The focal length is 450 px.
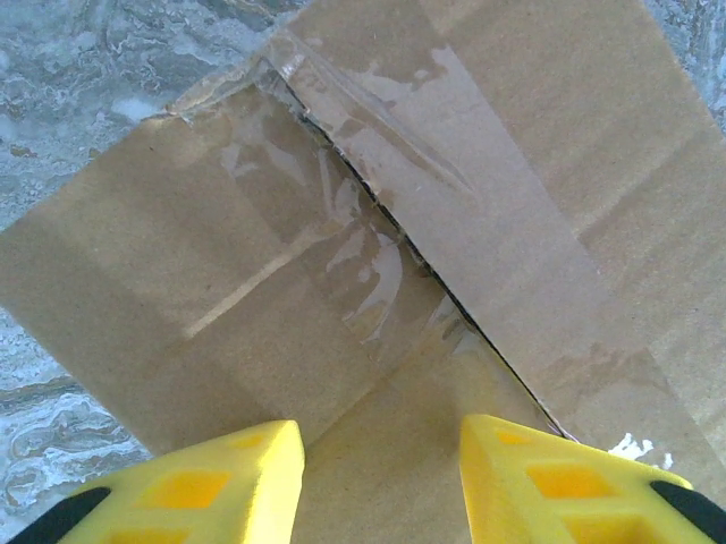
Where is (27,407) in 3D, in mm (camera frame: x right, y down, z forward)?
(-181, 72, 233)

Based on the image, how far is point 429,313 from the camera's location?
0.09 meters

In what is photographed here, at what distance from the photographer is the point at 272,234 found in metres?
0.08

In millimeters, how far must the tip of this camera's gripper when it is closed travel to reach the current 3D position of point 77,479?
232

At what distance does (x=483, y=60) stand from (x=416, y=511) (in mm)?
93

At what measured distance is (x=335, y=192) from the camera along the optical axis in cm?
8.2

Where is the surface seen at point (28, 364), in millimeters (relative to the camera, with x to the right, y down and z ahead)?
(-179, 48, 231)

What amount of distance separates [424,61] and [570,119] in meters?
0.03

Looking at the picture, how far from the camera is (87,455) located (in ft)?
0.79

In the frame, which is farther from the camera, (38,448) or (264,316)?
(38,448)

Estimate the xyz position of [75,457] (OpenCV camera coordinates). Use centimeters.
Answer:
(-16.0, 10.1, 24.0)

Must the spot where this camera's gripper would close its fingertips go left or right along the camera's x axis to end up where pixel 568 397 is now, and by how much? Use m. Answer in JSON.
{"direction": "right", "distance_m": 0.042}

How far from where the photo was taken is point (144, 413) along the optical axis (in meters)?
0.08

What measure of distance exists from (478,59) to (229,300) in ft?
0.22

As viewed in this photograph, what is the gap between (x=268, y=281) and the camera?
0.08 meters

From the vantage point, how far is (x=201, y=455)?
73 millimetres

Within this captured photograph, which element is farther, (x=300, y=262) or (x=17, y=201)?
(x=17, y=201)

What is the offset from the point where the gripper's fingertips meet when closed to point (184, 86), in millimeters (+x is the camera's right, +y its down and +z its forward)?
(-97, -132, 136)

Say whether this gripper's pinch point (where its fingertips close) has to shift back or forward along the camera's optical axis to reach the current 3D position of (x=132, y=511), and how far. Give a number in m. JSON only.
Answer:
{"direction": "back", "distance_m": 0.035}

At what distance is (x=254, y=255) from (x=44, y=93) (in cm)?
21.6

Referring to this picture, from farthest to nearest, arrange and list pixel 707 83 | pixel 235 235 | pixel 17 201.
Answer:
pixel 707 83
pixel 17 201
pixel 235 235

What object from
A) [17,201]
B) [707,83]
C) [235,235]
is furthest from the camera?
[707,83]

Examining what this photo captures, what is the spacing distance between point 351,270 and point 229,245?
2.2 cm

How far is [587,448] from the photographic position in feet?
0.23

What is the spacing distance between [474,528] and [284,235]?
2.49 inches

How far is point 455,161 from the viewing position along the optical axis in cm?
8.9
